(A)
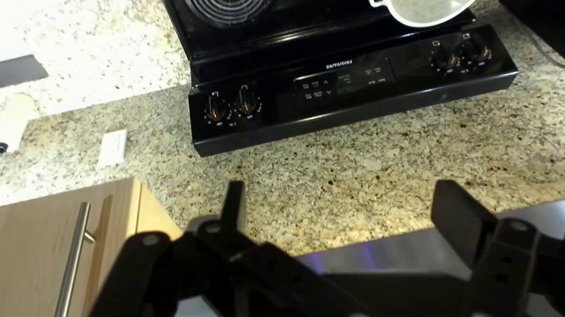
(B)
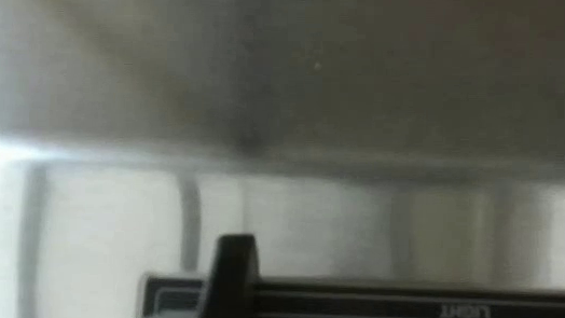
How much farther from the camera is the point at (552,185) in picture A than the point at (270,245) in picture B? 55.4 centimeters
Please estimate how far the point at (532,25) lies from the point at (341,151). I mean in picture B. ~4.8 centimeters
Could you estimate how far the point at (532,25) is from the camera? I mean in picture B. ~13.7 centimeters
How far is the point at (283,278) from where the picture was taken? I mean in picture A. ~8.5 centimeters
